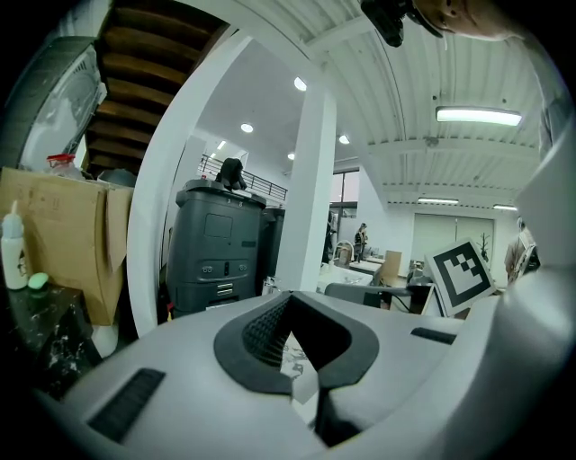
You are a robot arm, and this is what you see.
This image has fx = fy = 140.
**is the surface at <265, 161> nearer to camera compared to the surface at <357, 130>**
nope

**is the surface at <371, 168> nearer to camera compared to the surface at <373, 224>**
yep

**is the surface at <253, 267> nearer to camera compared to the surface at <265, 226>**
yep

